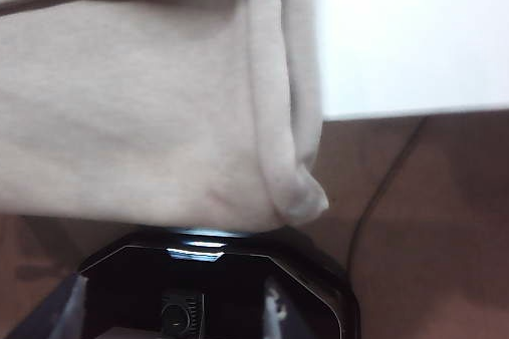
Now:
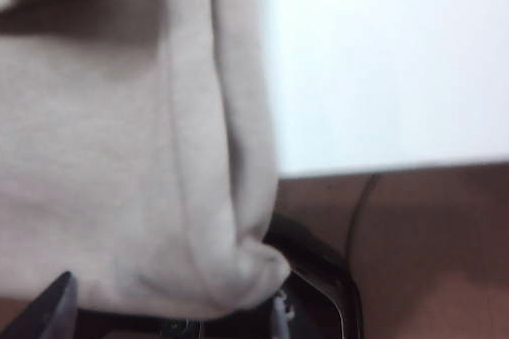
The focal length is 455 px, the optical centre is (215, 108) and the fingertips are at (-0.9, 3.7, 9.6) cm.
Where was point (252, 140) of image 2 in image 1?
[304, 86]
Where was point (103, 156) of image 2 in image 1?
[180, 98]
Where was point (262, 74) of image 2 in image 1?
[315, 36]
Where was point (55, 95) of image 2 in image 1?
[141, 49]
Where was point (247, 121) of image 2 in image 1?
[301, 71]
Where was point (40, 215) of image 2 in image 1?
[120, 146]
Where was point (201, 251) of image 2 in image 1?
[270, 161]
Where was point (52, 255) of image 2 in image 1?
[128, 180]
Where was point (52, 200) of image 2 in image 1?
[132, 133]
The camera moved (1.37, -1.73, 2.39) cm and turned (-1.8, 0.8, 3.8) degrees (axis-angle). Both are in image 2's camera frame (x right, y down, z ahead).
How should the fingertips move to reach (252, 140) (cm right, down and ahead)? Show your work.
Match in image 1: (304, 86)
Lens distortion: small
With the camera's turn undone = (304, 86) rotated by (1.8, -0.8, -3.8) degrees = (295, 66)
Disparity in y = 66 − 140 = -74 px
Pixels from centre = 66 − 108 = -42 px
Depth = (focal length × move down − pixels from centre × move ahead) ÷ disparity = (455 × (-1.73) − (-42) × 2.39) ÷ (-74) = (-787.15 − (-100.38)) ÷ (-74) = -686.77 ÷ (-74) = 9.3 cm
Right of the camera = (x − centre x) × depth ÷ focal length = (252 − 215) × 9.3 ÷ 455 = 0.8 cm
Down from the camera = (y − centre y) × depth ÷ focal length = (140 − 108) × 9.3 ÷ 455 = 0.7 cm
Offset = (right, down, depth) − fingertips = (0.8, 0.7, 9.3) − (-0.9, 3.7, 9.6) = (1.7, -3.0, -0.3) cm
Between the fingers? no
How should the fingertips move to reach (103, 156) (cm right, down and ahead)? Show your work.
Match in image 1: (180, 98)
Lens distortion: small
With the camera's turn undone = (180, 98) rotated by (1.8, -0.8, -3.8) degrees = (173, 86)
Disparity in x = 173 − 103 = 70 px
Pixels from centre = 173 − 215 = -42 px
Depth = (focal length × move right − pixels from centre × move ahead) ÷ disparity = (455 × 1.37 − (-42) × 2.39) ÷ 70 = (623.35 − (-100.38)) ÷ 70 = 723.73 ÷ 70 = 10.3 cm
Right of the camera = (x − centre x) × depth ÷ focal length = (103 − 215) × 10.3 ÷ 455 = -2.5 cm
Down from the camera = (y − centre y) × depth ÷ focal length = (156 − 108) × 10.3 ÷ 455 = 1.1 cm
Offset = (right, down, depth) − fingertips = (-2.5, 1.1, 10.3) − (-0.9, 3.7, 9.6) = (-1.6, -2.6, 0.7) cm
Between the fingers? no
